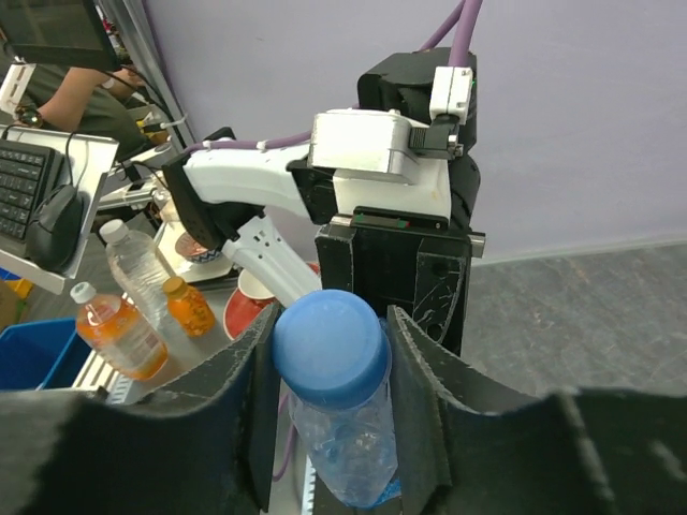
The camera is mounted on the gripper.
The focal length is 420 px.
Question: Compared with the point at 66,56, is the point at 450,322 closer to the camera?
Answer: yes

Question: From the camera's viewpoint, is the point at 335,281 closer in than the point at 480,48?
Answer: yes

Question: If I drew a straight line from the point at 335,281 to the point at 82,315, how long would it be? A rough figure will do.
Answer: 60 centimetres

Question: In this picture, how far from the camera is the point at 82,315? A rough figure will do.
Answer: 65 centimetres

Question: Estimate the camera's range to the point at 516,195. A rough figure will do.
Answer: 76 centimetres

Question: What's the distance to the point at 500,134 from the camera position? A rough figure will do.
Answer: 68 centimetres

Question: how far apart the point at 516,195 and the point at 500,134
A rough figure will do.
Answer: 13 centimetres

